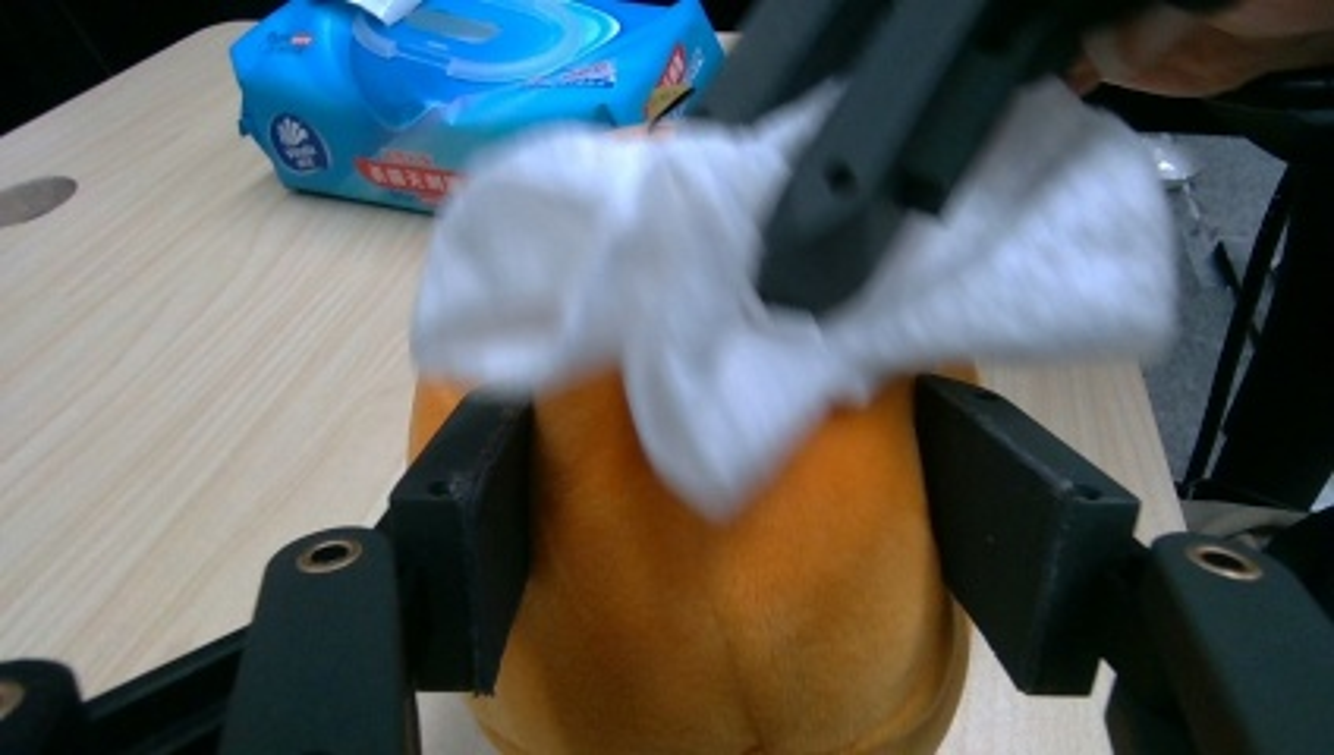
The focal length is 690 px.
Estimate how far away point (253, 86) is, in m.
0.295
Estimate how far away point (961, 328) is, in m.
0.078
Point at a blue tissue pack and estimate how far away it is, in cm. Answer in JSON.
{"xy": [375, 102], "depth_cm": 27.6}
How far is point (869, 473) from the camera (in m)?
0.079
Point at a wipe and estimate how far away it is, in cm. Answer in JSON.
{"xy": [596, 256], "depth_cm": 6.3}
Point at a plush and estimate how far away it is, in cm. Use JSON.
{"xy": [756, 633], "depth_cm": 8.5}
